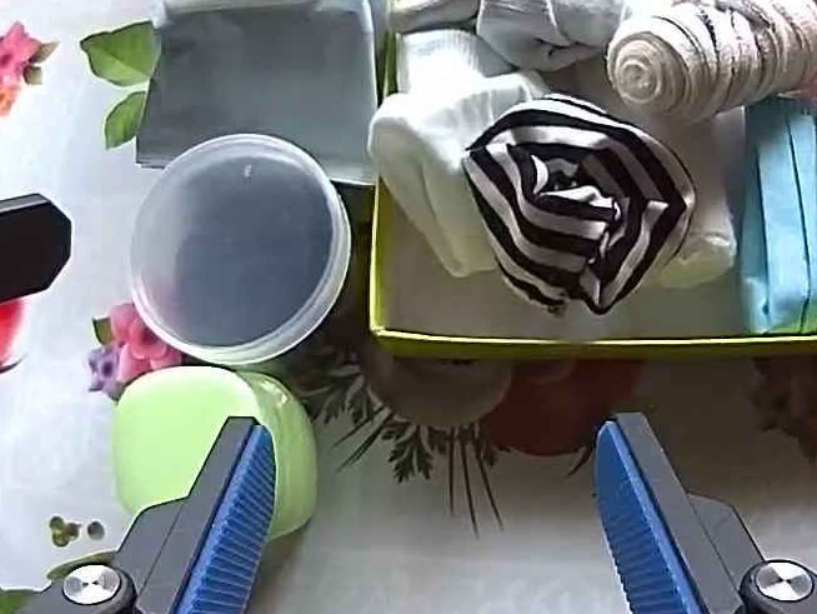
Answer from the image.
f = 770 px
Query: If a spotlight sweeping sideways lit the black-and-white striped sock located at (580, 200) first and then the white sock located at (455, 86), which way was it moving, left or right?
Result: left
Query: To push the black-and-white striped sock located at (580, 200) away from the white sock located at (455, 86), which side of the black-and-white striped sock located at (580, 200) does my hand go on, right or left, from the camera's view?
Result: left
